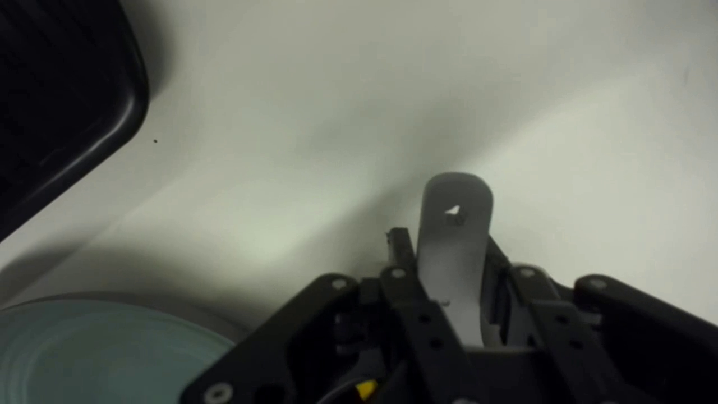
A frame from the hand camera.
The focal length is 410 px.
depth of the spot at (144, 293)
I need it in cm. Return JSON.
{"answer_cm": 24.7}
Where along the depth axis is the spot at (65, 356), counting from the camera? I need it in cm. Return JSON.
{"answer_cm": 25.8}
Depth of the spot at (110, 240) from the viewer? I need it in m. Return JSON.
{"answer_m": 0.234}
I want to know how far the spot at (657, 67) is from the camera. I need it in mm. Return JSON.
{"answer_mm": 186}
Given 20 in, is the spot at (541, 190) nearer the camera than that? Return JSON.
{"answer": true}
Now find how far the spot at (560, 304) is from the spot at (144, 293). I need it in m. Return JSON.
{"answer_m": 0.232}
